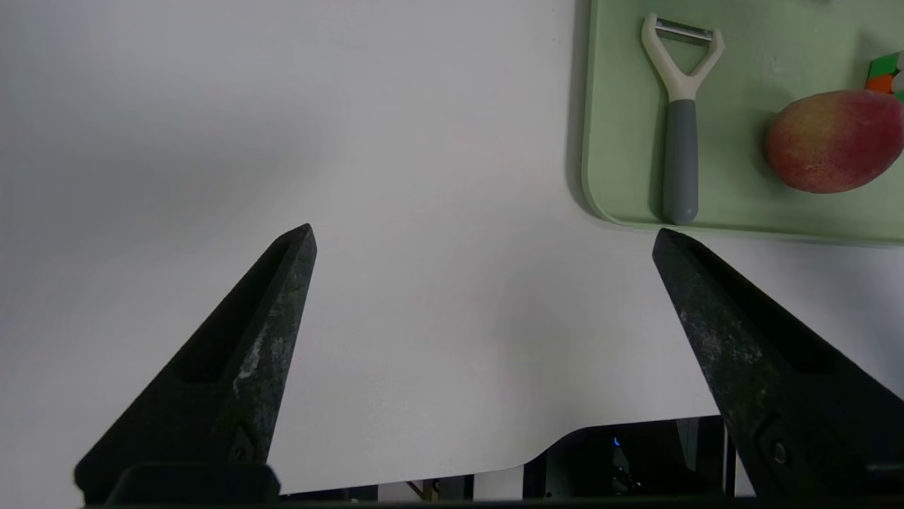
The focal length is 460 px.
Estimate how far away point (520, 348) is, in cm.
29.9
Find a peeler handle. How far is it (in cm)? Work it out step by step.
Pixel: (679, 172)
Endpoints: (680, 100), (680, 224)
Size in pixels = 224 − 100 = 124 px
Actual size ≈ 8.5 cm
Depth = focal length × actual size ÷ size in pixels = 460 × 8.5 ÷ 124 = 31.5 cm
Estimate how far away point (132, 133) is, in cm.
22.8
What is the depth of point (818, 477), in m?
0.07
